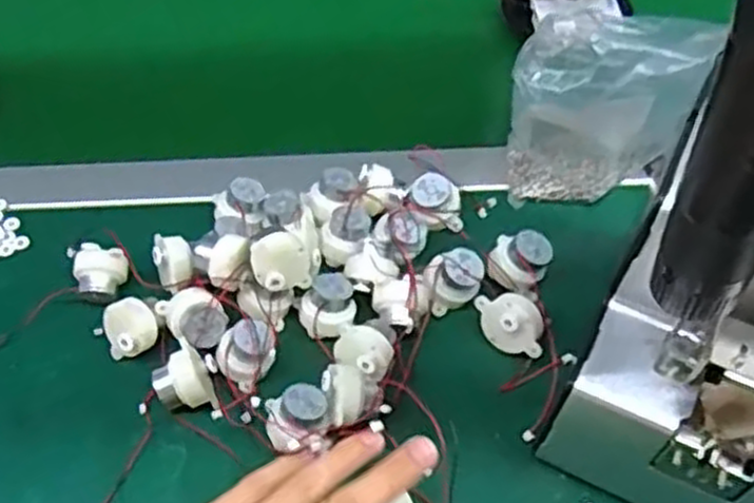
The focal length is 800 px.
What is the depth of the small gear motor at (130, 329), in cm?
46.5
